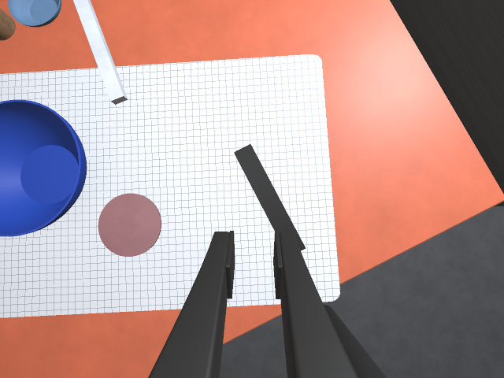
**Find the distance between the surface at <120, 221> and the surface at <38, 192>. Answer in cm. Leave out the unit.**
13.4

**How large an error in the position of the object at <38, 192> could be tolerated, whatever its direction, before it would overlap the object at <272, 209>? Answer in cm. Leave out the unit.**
20.2

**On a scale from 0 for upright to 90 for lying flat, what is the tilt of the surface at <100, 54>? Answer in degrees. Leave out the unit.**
90

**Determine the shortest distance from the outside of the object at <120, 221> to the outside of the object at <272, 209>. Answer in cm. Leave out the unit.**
14.3

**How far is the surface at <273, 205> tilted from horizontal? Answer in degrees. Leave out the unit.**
0

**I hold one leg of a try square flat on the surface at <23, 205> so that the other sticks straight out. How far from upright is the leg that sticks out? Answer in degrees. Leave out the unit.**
47

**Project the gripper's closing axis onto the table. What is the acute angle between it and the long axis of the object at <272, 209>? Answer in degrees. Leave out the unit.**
62

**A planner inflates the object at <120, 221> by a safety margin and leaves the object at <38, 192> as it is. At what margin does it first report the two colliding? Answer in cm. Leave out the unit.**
3.9

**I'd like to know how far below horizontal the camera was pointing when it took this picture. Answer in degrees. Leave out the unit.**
85

